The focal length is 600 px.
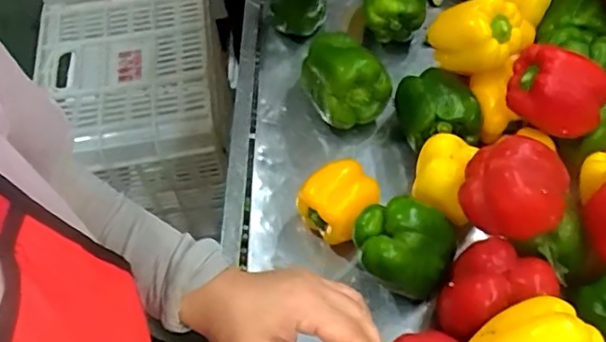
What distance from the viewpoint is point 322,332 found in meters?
0.398

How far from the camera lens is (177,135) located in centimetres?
102.7

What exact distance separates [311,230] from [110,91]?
625 millimetres

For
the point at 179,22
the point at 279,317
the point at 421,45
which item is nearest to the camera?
the point at 279,317

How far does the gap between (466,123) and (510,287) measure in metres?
0.198

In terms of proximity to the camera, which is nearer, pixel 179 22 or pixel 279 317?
pixel 279 317

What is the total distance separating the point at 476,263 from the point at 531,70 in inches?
8.27

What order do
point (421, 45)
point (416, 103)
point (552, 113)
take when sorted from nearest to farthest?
point (552, 113) → point (416, 103) → point (421, 45)

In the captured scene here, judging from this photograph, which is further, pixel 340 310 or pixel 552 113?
pixel 552 113

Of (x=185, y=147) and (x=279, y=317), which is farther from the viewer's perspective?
(x=185, y=147)

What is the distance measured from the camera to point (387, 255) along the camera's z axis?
521 mm

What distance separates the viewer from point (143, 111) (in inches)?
42.04

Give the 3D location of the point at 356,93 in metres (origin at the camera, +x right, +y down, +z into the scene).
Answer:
(0.060, -0.088, 0.675)

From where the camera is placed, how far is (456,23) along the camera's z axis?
64.2 cm

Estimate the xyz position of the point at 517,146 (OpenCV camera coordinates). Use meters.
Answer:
(0.183, -0.021, 0.508)

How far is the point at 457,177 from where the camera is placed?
58.2 centimetres

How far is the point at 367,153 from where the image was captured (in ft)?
2.270

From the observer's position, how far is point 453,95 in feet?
2.071

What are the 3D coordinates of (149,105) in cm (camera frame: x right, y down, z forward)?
(-27.7, -11.8, 107.5)

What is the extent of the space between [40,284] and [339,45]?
0.506 m

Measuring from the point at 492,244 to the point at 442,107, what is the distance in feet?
0.555

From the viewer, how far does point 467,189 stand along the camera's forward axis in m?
0.532

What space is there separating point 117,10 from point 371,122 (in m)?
0.713
